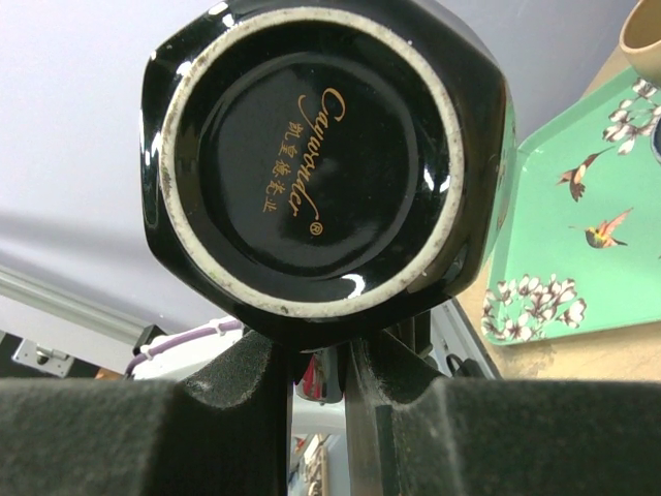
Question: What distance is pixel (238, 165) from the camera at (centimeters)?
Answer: Depth: 8.4 centimeters.

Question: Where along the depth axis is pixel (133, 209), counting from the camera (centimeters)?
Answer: Roughly 66.5 centimeters from the viewpoint.

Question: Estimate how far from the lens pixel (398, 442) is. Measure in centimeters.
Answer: Approximately 5.0 centimeters.

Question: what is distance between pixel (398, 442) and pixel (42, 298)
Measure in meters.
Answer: It's about 0.788 meters.

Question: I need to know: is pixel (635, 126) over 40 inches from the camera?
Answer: No

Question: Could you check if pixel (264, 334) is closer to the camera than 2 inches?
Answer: No

